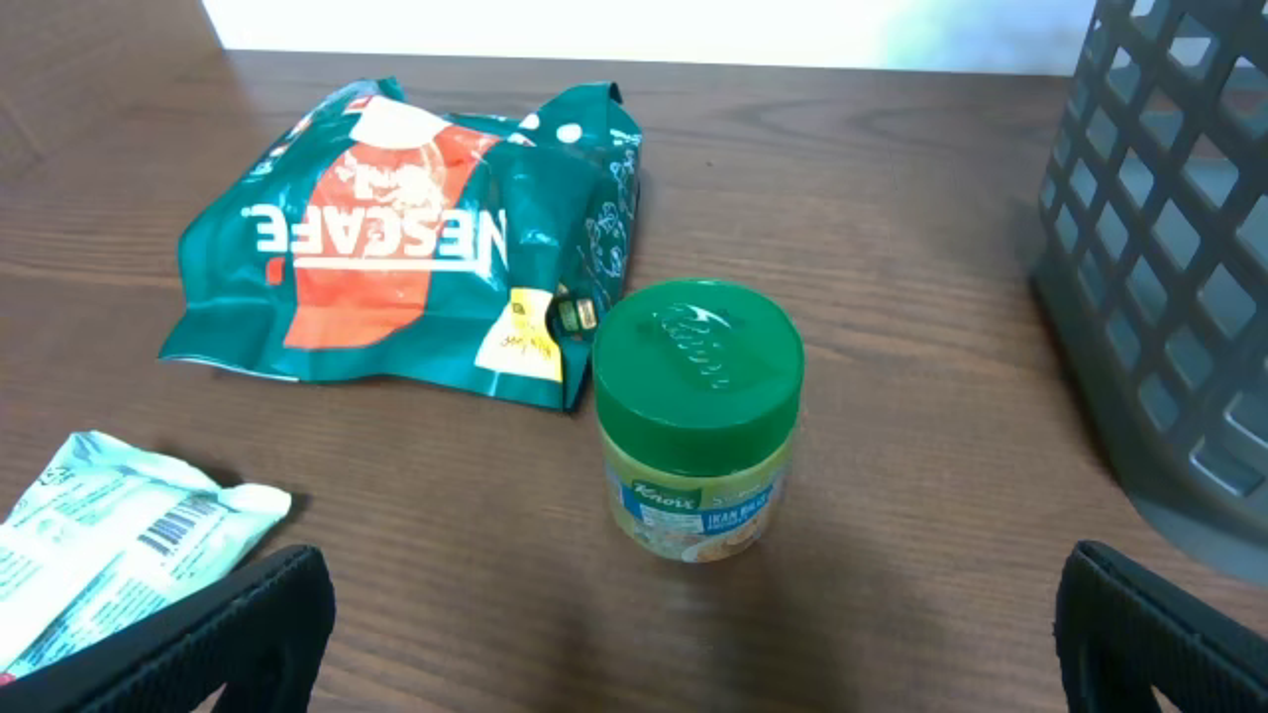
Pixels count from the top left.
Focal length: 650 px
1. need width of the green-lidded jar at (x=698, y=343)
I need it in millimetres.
roughly 59 millimeters
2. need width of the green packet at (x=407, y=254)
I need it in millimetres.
roughly 125 millimeters
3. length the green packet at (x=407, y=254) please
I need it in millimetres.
roughly 199 millimeters
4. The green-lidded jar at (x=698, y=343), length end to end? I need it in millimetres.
roughly 99 millimeters
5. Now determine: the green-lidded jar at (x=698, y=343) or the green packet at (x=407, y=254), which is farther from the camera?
the green packet
